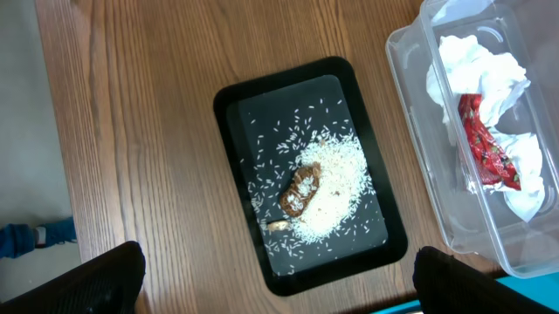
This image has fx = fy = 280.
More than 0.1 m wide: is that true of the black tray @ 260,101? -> yep
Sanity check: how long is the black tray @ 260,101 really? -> 28.7 cm
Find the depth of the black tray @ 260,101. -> 39.6 cm
